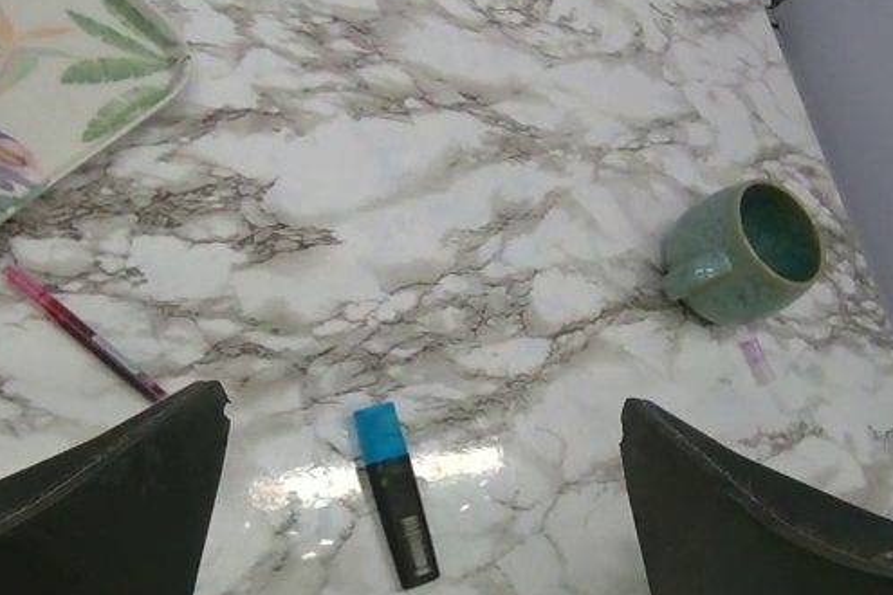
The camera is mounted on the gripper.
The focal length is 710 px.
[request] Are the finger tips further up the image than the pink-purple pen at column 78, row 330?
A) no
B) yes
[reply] A
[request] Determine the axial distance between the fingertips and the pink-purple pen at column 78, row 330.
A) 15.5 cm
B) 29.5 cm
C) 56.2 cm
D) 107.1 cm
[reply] A
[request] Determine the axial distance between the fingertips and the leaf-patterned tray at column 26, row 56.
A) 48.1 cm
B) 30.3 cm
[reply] B
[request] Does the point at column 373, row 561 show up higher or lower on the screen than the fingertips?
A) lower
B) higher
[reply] A
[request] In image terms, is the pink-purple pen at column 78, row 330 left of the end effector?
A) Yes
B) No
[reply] A
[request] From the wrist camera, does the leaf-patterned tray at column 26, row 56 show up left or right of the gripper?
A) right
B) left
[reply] B
